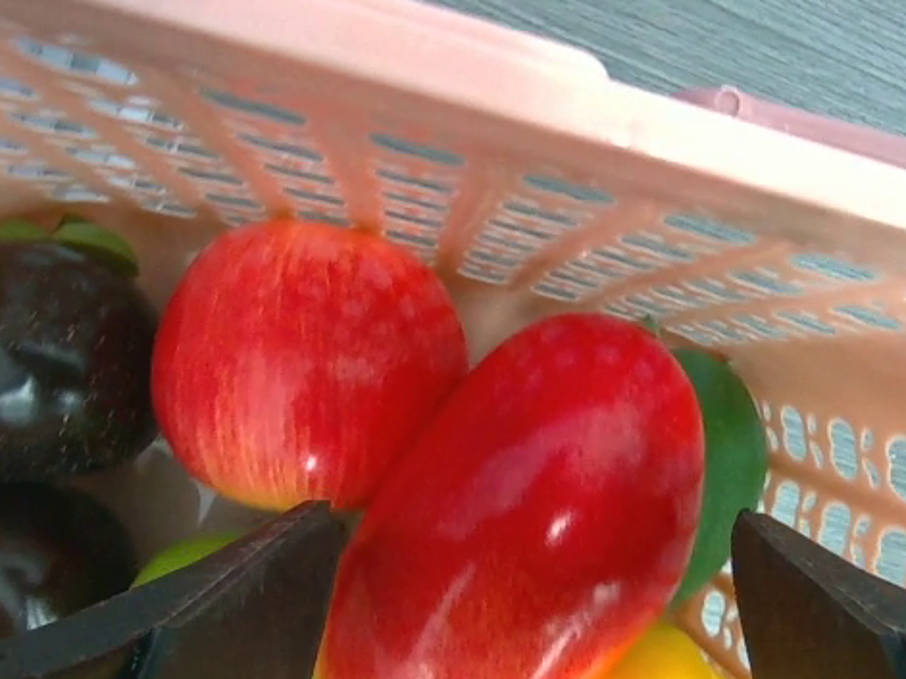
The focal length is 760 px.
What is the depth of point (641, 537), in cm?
15.2
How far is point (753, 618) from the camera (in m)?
0.133
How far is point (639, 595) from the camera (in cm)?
15.6
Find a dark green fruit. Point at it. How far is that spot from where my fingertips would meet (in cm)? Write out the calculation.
Where the fingertips would meet: pixel (531, 520), depth ≈ 14.9 cm
Dark green fruit: pixel (39, 333), depth ≈ 17.3 cm
Ahead = object depth - fingertip depth = 17.3 - 14.9 = 2.4 cm
Right of the fingertips ≈ -11.5 cm
Down from the fingertips ≈ -4.0 cm
Straight-line distance = √(ahead² + right² + down²) = √(2.4² + (-11.5)² + (-4.0)²) = 12.4 cm
